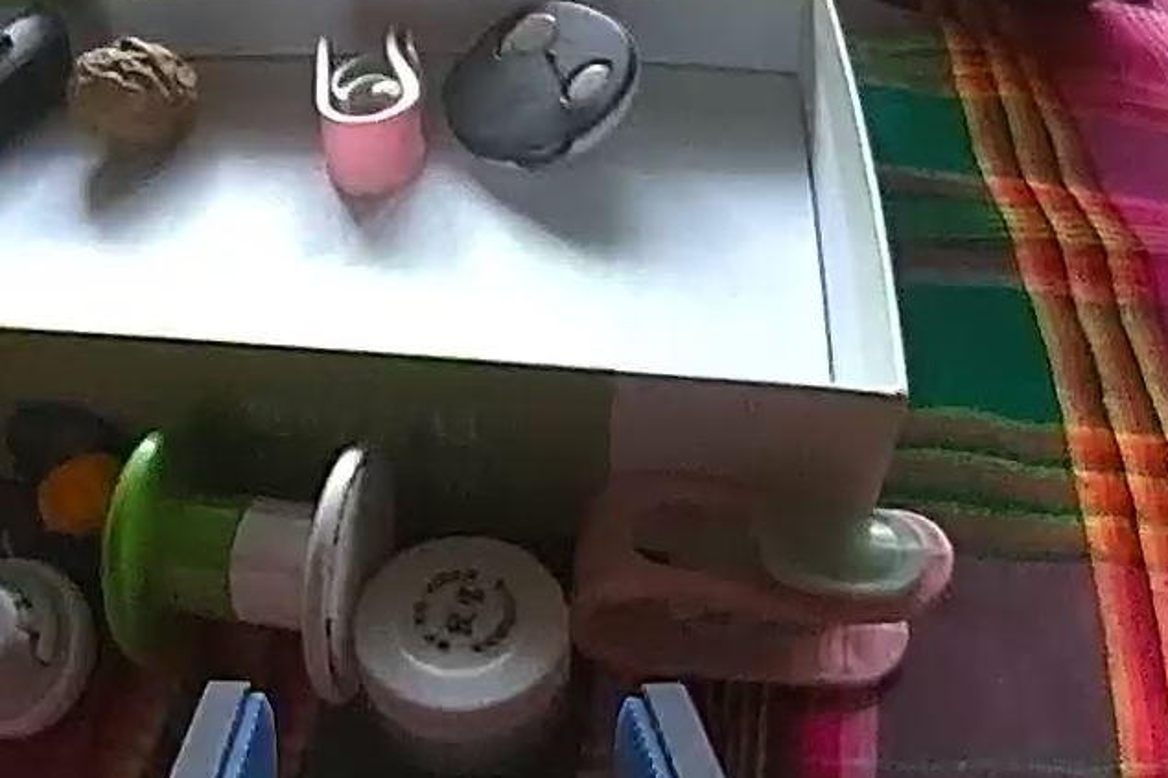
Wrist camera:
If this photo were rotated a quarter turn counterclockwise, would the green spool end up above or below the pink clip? below
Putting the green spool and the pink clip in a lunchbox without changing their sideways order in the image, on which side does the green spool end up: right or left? left
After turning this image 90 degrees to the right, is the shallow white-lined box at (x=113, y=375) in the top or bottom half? top
